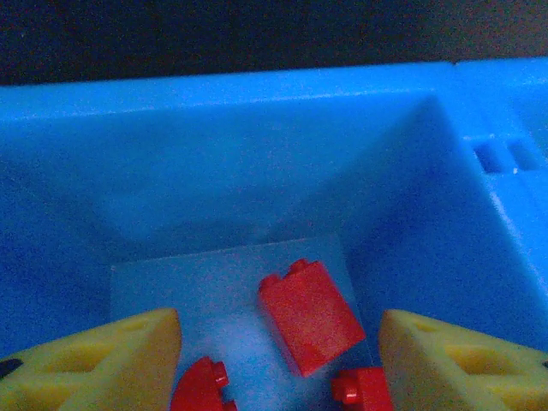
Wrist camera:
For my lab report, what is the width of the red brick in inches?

Approx. 1.3 inches

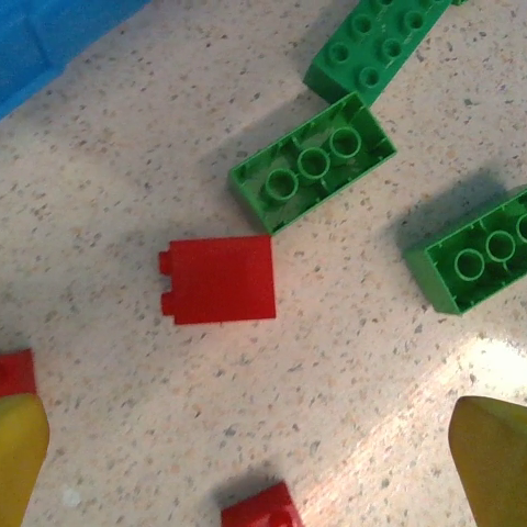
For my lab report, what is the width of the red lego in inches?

Approx. 1.5 inches

